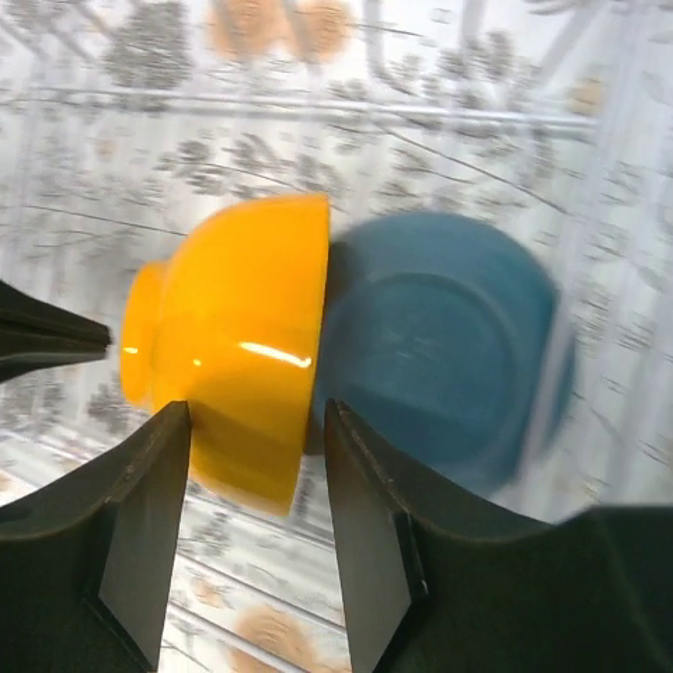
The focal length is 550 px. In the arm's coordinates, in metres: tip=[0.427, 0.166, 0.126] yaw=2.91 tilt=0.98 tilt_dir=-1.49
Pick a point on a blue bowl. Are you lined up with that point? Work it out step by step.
Blue bowl: at (439, 314)
Going straight down, the gripper lands at: (256, 413)
Error right in the picture ≈ 0.039 m
Error up in the picture ≈ 0.032 m
Picture right, in the arm's axes = (cos(yaw), sin(yaw)) = (cos(2.91), sin(2.91)) = (-0.973, 0.230)
Picture up, in the arm's axes = (-sin(yaw), cos(yaw)) = (-0.230, -0.973)
Move = error right × picture right + error up × picture up = 0.039 × (-0.973, 0.230) + 0.032 × (-0.230, -0.973) = (-0.045, -0.022) m
Target = tip + move = (0.427, 0.166) + (-0.045, -0.022) = (0.382, 0.144) m
Length of the move = √((-0.045)² + (-0.022)²) = 0.050 m
Lined up (within 0.02 m)? 0.050 ≥ 0.02, so no
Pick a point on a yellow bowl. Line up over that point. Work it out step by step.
Yellow bowl: at (222, 318)
Going straight down, the gripper lands at: (256, 413)
Error right in the picture ≈ -0.007 m
Error up in the picture ≈ 0.026 m
Picture right, in the arm's axes = (cos(yaw), sin(yaw)) = (cos(2.91), sin(2.91)) = (-0.973, 0.230)
Picture up, in the arm's axes = (-sin(yaw), cos(yaw)) = (-0.230, -0.973)
Move = error right × picture right + error up × picture up = -0.007 × (-0.973, 0.230) + 0.026 × (-0.230, -0.973) = (0.001, -0.027) m
Target = tip + move = (0.427, 0.166) + (0.001, -0.027) = (0.428, 0.139) m
Length of the move = √(0.001² + (-0.027)²) = 0.027 m
Lined up already (within 0.02 m)? 0.027 ≥ 0.02, so no
